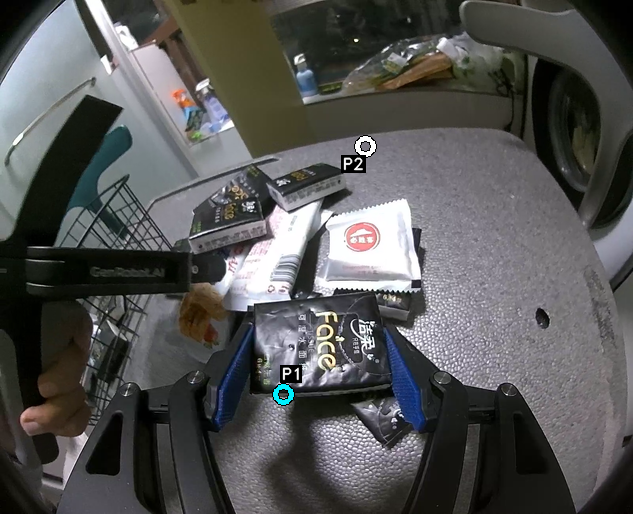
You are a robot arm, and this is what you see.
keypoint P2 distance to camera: 248 mm
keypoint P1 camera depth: 91 mm
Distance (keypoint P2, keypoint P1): 254 mm
